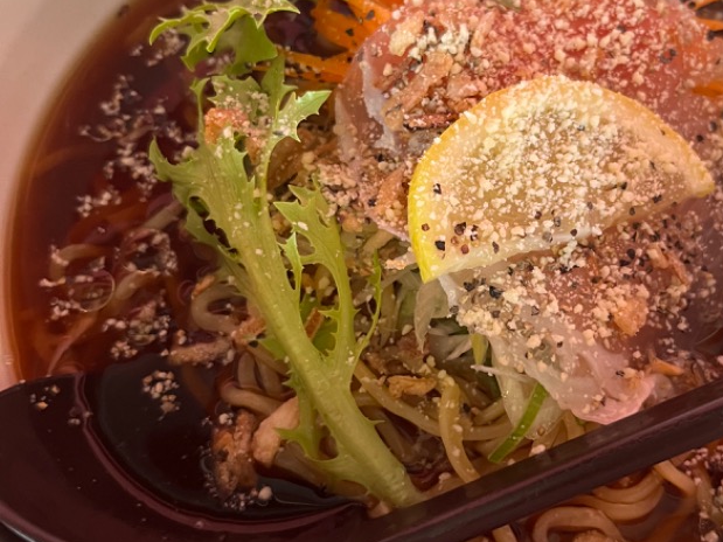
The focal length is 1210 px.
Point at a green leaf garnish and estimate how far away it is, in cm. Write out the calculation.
Location: (282, 268)
Endpoints: (215, 81), (390, 504)
Apparent span = sqrt((390 - 215)^2 + (504 - 81)^2) = 458 px
Actual span ≈ 8.6 cm
Depth = focal length * actual span / apparent span = 1210 * 8.6 / 458 = 22.7 cm
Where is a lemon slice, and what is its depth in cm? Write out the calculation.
Location: (543, 174)
Endpoints: (409, 209), (680, 137)
Apparent span = sqrt((680 - 409)^2 + (209 - 137)^2) = 280 px
Actual span ≈ 5.1 cm
Depth = focal length * actual span / apparent span = 1210 * 5.1 / 280 = 22.0 cm
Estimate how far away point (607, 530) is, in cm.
22.9
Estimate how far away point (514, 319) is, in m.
0.220
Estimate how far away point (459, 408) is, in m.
0.231
